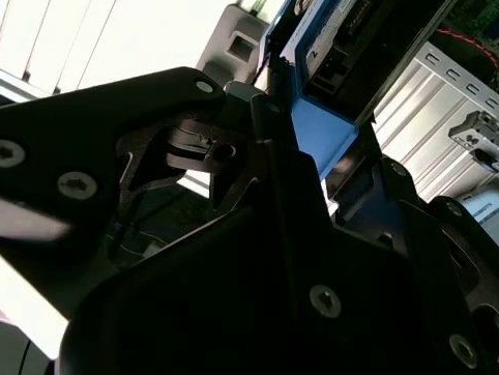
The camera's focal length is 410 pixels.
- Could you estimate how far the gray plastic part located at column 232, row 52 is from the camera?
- Looks like 44.4 centimetres.
